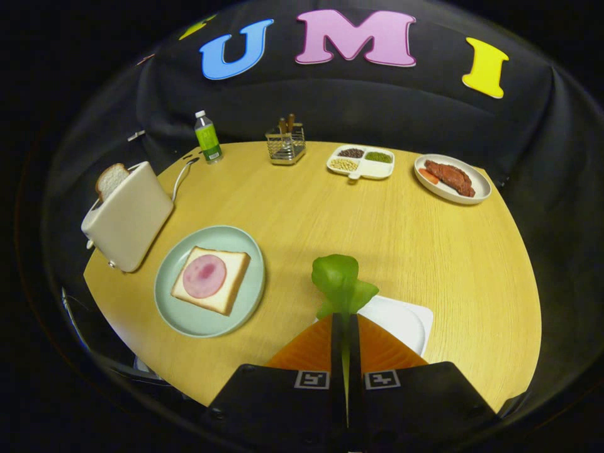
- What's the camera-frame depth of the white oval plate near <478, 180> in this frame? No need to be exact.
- The depth is 37 cm.
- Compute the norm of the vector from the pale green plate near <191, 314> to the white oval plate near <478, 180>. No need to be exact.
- Estimated: 67 cm.
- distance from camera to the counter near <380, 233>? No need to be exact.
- 32 cm, roughly.
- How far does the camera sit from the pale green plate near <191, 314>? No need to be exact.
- The camera is 24 cm from the pale green plate near <191, 314>.
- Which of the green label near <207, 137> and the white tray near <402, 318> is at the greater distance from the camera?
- The green label lies farther out.
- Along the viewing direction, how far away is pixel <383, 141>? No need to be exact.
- It's roughly 60 cm from the lens.
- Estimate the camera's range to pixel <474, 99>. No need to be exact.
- I'd say 34 cm.
